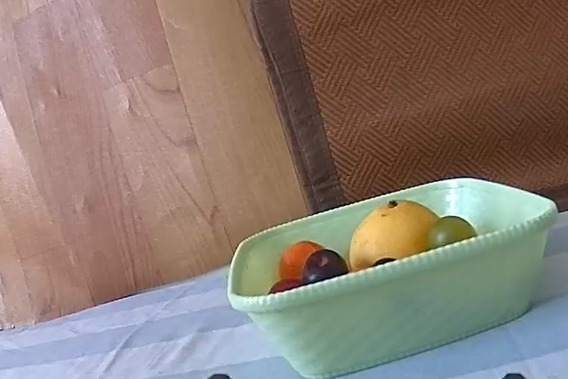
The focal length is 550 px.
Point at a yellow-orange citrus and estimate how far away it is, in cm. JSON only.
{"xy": [392, 232], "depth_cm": 31.0}
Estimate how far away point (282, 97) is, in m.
0.501
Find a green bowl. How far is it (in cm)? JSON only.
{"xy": [398, 312], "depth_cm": 25.3}
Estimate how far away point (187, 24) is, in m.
0.488
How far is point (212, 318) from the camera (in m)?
0.406
